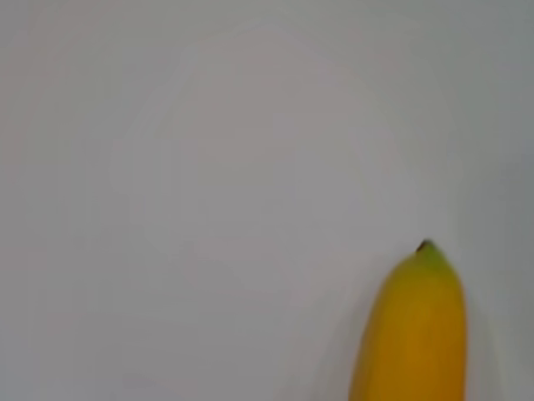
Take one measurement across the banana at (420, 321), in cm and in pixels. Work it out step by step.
True size ≈ 3.4 cm
Endpoints: (368, 321), (465, 321)
Size in pixels = 465 - 368 = 97 px
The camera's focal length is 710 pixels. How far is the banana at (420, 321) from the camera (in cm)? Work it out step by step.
Distance = focal length * true size / size in pixels = 710 * 3.4 / 97 = 24.9 cm
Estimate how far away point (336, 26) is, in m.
0.44
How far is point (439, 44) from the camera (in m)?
0.44
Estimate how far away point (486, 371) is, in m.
0.26
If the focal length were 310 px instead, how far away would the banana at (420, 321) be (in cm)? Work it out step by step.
Distance = focal length * true size / size in pixels = 310 * 3.4 / 97 = 10.9 cm
